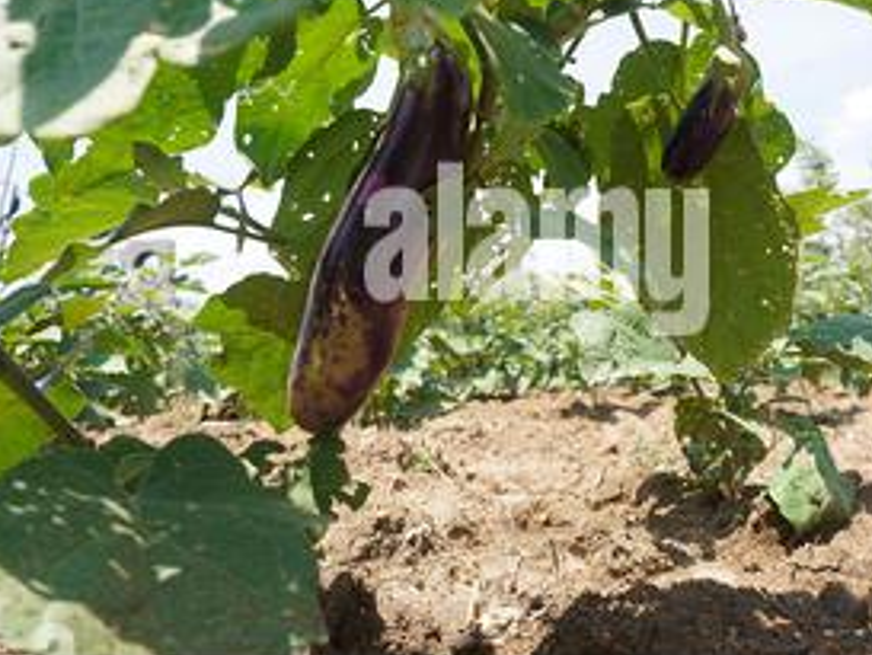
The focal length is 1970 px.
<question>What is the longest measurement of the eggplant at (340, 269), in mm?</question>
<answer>About 194 millimeters</answer>
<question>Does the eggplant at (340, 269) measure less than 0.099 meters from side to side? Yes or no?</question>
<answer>Yes</answer>
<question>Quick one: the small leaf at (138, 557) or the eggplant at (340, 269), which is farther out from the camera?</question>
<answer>The eggplant</answer>
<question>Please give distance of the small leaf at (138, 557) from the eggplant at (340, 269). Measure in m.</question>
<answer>About 0.191 meters</answer>
